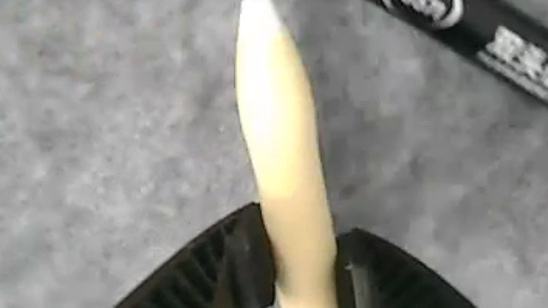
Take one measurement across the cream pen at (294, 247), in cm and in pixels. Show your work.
True size ≈ 1.1 cm
Edges: (272, 251), (335, 241)
Size in the image = √((335 - 272)² + (251 - 241)²) = 64 px
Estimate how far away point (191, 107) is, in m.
0.12
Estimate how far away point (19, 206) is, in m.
0.13
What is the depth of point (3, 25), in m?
0.11
